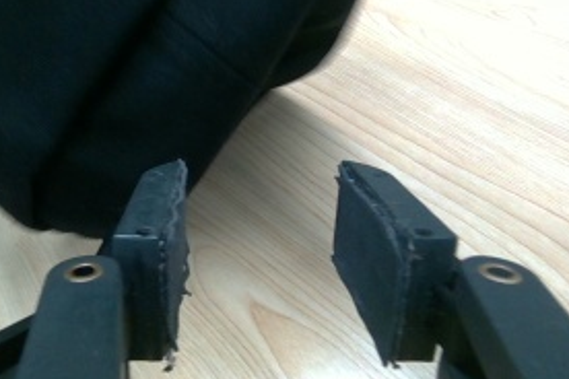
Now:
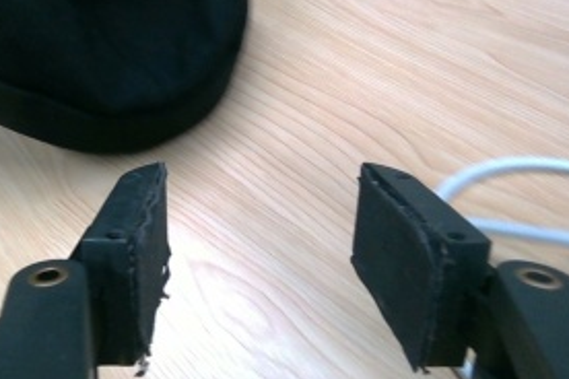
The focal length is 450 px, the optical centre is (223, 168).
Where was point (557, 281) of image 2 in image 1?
on the gripper
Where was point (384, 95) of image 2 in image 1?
[568, 187]
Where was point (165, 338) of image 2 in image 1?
out of view
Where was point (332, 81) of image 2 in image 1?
[496, 165]
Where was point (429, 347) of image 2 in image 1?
on the gripper
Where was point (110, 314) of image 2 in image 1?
on the gripper
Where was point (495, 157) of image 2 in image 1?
out of view
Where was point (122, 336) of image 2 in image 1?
on the gripper
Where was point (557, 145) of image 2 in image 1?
out of view
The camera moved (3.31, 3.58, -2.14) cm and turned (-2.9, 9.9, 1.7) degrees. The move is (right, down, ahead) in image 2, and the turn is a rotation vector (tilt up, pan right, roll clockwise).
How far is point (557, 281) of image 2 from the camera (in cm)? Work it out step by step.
Same point in image 1: it moves with the camera, so can't triangulate
Depth by eye ≈ 6.5 cm
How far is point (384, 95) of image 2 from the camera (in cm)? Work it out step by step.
Same point in image 1: (568, 187)
Lens distortion: small
Without the rotation = (568, 187) rotated by (2.9, -9.9, -1.7) degrees = (458, 155)
Disparity in x = 458 - 384 = 74 px
Pixels from centre = 458 - 223 = 235 px
Depth = (focal length * move right - pixels from centre * move ahead) / disparity = (450 * 3.31 - 235 * (-2.14)) / 74 = (1489.5 - (-502.9)) / 74 = 1992.4 / 74 = 26.9 cm
